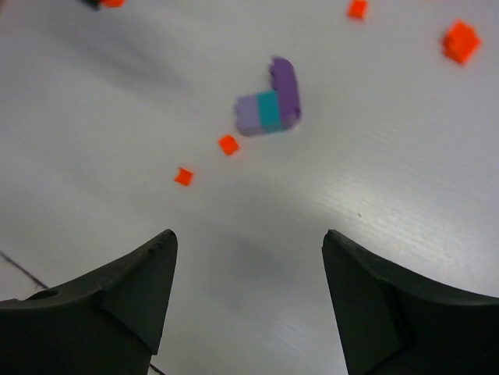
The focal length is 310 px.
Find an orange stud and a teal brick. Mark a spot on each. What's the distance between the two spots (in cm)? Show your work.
Orange stud: at (228, 142), depth ≈ 30.7 cm
Teal brick: at (267, 101), depth ≈ 28.3 cm
Difference in the image plane ≈ 5.2 cm
Depth difference = 30.7 - 28.3 = 2.4 cm
Total distance = sqrt(difference in the image plane^2 + depth difference^2) = sqrt(5.2^2 + 2.4^2) = 5.7 cm
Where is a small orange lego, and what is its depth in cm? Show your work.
Pixel: (461, 41)
Edges: (447, 33), (474, 51)
Size in the image = sqrt((474 - 447)^2 + (51 - 33)^2) = 32 px
Physical size ≈ 2.8 cm
Distance = focal length * physical size / size in the image = 310 * 2.8 / 32 = 27.1 cm
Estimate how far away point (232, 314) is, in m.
0.30
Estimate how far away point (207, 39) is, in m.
0.34
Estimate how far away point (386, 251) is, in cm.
27.6
